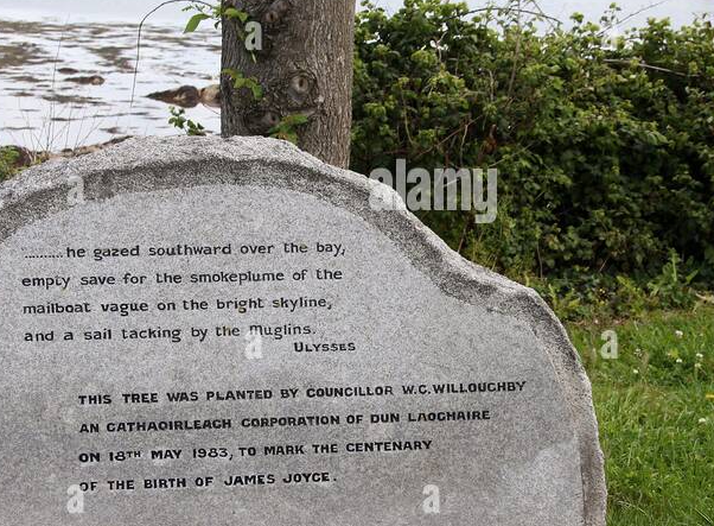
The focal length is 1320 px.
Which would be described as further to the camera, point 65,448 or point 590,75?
point 590,75

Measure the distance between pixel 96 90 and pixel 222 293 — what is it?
1460cm

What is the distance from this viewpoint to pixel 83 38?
86.4 ft

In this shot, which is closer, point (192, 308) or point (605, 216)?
point (192, 308)

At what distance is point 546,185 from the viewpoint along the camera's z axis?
858 cm

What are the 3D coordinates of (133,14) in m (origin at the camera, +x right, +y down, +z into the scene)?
(-5.81, -6.46, 34.60)

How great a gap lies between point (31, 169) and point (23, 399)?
2.71ft

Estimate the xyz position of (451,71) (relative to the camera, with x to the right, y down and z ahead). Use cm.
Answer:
(63, -127, 873)

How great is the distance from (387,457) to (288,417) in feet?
1.29

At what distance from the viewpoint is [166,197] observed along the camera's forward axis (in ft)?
15.5

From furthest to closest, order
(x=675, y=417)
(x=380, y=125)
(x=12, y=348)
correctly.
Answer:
(x=380, y=125), (x=675, y=417), (x=12, y=348)

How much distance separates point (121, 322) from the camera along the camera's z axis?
188 inches

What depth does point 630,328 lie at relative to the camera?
7857 millimetres

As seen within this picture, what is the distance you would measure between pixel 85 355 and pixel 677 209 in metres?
5.12

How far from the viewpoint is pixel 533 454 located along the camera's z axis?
4.92 m

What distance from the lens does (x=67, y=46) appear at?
24.6 metres

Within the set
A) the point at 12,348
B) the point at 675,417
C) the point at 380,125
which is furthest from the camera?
the point at 380,125

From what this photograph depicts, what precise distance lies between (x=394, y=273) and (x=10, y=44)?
890 inches

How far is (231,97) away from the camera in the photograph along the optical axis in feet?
21.9

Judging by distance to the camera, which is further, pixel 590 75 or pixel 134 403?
pixel 590 75

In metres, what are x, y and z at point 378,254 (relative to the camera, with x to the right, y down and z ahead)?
(0.08, -0.03, 4.78)

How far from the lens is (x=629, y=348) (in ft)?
24.5

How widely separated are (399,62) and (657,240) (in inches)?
83.1
